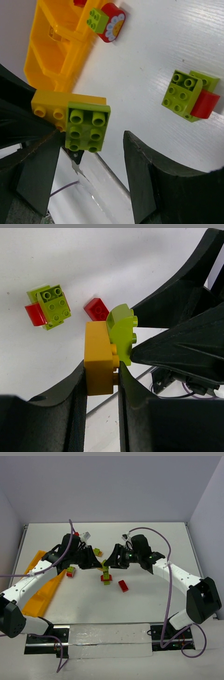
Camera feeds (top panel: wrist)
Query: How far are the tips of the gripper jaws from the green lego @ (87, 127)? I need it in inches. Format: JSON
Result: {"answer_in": 0.5}
